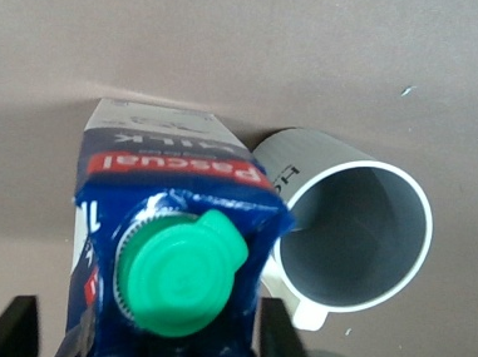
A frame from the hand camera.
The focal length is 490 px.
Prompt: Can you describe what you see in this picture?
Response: A blue Pascual carton with a green cap is next to a light-coloured mug on a plain beige surface, with dark gripper fingers at the bottom edge.

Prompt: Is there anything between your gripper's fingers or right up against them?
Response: Possibly the blue carton

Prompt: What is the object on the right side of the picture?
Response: It is a white mug with a grey inside, lying on its side or tilted so its opening is visible.

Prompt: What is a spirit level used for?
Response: A spirit level is used to check whether a surface is perfectly horizontal or vertical.

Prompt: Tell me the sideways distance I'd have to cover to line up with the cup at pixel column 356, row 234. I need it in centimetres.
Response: Right 11.8 cm

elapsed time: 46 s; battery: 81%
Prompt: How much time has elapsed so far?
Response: So far, 46 seconds have elapsed.

